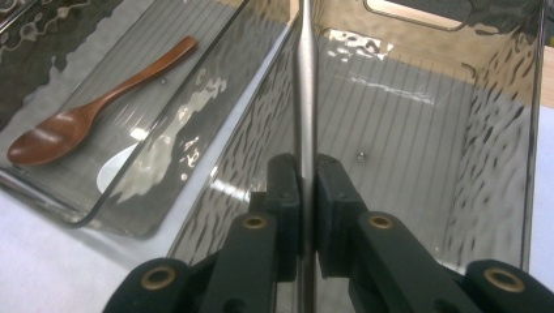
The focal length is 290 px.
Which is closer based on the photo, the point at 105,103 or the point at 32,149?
the point at 32,149

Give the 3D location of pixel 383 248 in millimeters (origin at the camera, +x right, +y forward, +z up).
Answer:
(22, 60, -19)

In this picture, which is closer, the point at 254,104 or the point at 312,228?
the point at 312,228

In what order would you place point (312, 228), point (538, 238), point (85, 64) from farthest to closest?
point (85, 64) → point (538, 238) → point (312, 228)

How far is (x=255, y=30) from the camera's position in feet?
0.758

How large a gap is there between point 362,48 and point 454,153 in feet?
0.415

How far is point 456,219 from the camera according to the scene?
0.199 meters

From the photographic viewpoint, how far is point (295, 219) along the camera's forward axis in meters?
0.075

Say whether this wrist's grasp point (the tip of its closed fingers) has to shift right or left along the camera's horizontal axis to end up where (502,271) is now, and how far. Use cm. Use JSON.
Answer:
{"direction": "right", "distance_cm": 3.6}

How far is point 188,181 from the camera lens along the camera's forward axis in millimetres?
230

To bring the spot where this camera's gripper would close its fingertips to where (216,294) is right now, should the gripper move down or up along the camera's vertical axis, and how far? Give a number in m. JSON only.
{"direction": "down", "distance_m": 0.017}

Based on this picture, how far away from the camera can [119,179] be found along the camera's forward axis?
0.506 feet

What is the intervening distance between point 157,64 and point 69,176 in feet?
0.406

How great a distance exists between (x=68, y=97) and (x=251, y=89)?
0.567ft

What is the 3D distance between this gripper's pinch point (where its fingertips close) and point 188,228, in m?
0.068

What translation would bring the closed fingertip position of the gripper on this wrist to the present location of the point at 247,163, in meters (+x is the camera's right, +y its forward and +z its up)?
(-0.029, 0.087, 0.002)

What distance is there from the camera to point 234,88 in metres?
0.238

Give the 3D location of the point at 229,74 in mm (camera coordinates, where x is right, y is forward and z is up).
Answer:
(-37, 221, 64)

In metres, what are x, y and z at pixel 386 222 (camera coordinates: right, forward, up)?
(0.027, 0.070, -0.016)

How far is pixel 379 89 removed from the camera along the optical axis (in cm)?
25.6

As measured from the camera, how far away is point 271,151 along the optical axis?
0.237 m

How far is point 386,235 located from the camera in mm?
64

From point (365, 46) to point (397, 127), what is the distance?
0.090 m

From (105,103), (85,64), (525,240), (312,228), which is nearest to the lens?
(312,228)

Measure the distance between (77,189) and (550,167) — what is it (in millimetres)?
380

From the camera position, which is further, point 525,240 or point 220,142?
point 220,142

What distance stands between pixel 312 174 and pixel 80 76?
0.279 m
